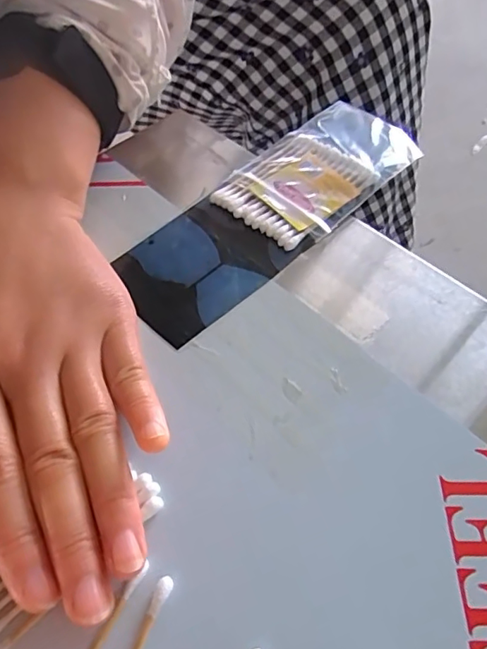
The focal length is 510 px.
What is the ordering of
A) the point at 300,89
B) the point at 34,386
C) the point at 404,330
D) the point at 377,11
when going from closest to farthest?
the point at 34,386 < the point at 404,330 < the point at 377,11 < the point at 300,89

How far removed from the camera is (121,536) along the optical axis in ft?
0.530

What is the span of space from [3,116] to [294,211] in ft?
0.443

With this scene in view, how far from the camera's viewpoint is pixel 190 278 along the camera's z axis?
0.239 m

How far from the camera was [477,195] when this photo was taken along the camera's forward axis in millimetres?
923

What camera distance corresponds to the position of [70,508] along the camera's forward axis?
166 mm

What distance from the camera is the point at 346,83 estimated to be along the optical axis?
369 millimetres

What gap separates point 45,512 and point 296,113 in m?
0.345

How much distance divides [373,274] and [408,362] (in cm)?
4.8

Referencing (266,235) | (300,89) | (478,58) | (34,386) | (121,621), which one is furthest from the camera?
(478,58)

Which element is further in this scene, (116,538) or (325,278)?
(325,278)

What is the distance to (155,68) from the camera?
10.23 inches

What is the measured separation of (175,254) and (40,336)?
0.082 meters

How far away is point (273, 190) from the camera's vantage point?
0.262 metres

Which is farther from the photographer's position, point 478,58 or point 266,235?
point 478,58

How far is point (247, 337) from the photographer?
0.721 feet

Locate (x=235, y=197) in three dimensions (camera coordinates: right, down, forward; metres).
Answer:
(-0.004, -0.066, 0.264)

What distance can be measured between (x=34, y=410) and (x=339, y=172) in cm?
19.0

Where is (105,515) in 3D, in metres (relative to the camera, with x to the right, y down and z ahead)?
(-0.045, 0.062, 0.165)

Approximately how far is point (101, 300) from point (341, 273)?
0.110 meters

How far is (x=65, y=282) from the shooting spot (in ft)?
0.665

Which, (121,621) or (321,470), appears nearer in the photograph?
(121,621)

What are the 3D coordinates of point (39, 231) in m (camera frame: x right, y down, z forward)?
(-0.083, -0.038, 0.208)
